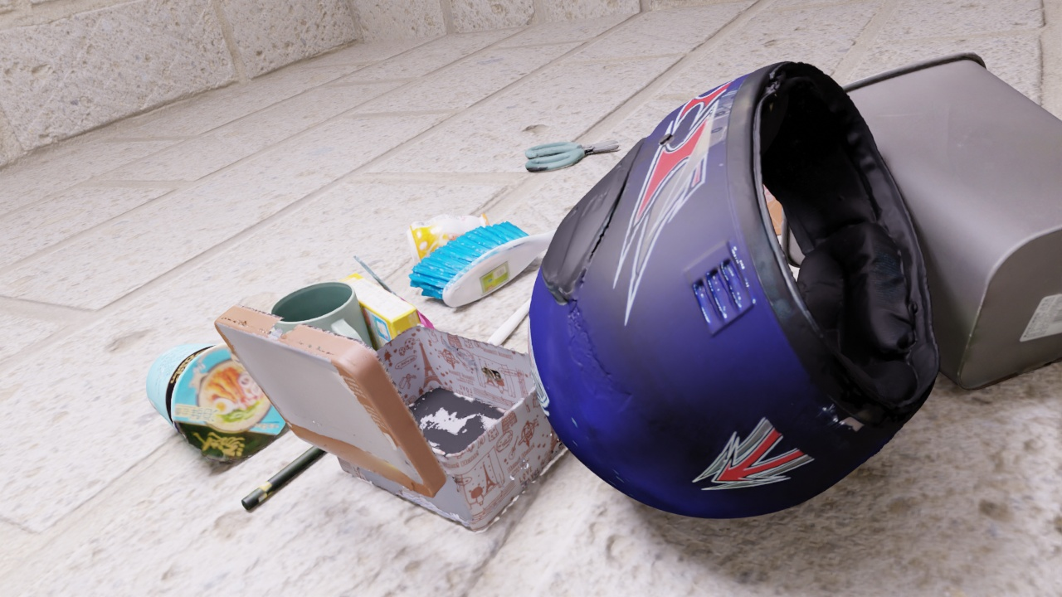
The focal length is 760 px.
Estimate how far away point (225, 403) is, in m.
0.67
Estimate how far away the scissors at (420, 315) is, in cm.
79.9
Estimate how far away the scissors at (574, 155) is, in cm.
130.1
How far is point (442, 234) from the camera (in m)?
0.97
